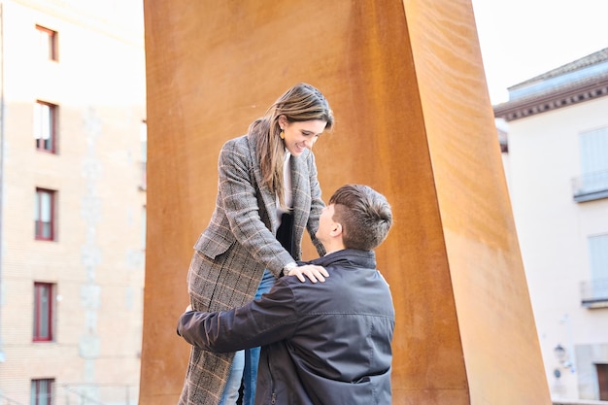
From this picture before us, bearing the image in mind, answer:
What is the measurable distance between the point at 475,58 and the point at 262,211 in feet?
7.71

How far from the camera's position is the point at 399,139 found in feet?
15.0

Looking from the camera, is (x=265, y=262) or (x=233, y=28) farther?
(x=233, y=28)

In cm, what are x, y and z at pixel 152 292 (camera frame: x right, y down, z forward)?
(-108, 64, 594)

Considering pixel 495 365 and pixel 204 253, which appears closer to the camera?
pixel 204 253

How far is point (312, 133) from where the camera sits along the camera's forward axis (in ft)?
10.1

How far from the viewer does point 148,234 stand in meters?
6.05

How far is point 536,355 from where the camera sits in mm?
4945

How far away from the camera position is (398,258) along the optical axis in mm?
4527

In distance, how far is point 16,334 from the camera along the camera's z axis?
70.0 ft

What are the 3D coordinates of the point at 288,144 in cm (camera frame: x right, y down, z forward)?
(-6, -22, 312)

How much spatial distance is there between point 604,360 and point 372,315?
24993 millimetres

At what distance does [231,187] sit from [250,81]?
2.39m

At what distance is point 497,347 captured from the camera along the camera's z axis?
4547 mm

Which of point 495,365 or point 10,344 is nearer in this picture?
point 495,365

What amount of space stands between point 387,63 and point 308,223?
154 centimetres

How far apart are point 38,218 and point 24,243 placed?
3.24 feet

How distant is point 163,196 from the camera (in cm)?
593

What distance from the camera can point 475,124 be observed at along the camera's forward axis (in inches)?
194

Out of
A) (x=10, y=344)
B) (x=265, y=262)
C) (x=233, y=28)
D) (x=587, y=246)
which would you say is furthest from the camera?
(x=587, y=246)

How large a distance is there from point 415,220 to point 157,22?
108 inches

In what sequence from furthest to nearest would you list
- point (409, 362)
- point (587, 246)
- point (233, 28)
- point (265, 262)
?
point (587, 246) → point (233, 28) → point (409, 362) → point (265, 262)

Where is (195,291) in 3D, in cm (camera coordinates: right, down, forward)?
(-41, 34, 315)
